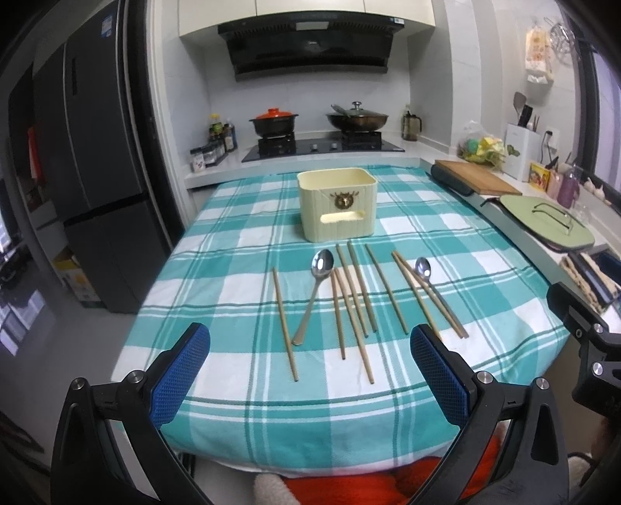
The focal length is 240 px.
Of the point at <144, 244> and the cloth near <233, 280>, which has the smaller depth?
A: the cloth near <233, 280> B: the point at <144, 244>
A
Between the chopsticks near <354, 296> and the box near <337, 204>, which is nearer the lens?
A: the box B: the chopsticks
B
distance from camera to the point at <118, 327>?
A: 2095 mm B: 3584 mm C: 1225 mm
C
Which is the more distant of the point at <383, 256> and the point at <317, 181>?
A: the point at <317, 181> B: the point at <383, 256>
A
